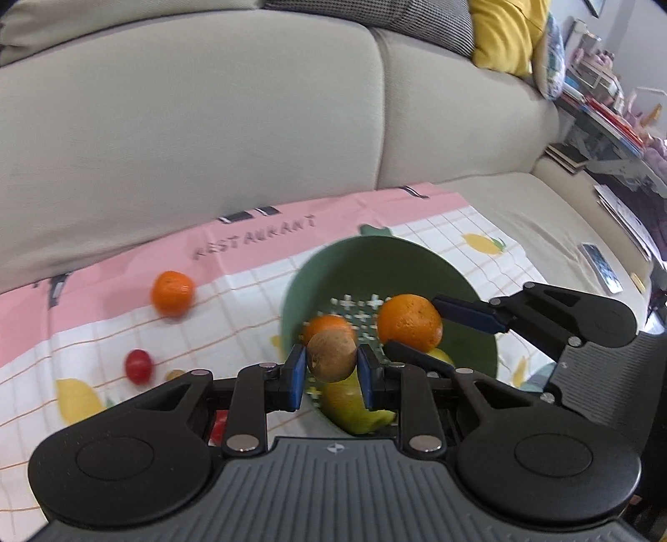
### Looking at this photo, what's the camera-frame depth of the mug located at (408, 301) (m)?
There isn't a mug in this view.

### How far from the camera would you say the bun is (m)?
This photo doesn't show any bun.

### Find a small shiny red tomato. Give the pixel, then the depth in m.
(138, 366), 0.226 m

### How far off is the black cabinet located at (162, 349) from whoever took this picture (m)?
I'd need a view that shows the black cabinet, and this one doesn't.

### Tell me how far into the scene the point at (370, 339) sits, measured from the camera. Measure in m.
0.319 m.

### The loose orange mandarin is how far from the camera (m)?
0.269 m.

